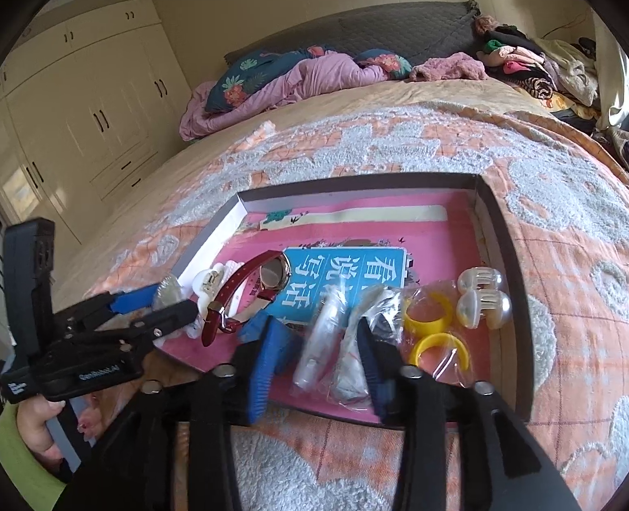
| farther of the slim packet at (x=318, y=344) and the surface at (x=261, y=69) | surface at (x=261, y=69) |
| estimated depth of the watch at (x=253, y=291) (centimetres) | 23.0 |
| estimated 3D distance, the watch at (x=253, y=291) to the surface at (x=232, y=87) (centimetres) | 143.1 |
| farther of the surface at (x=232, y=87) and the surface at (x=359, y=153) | surface at (x=232, y=87) |
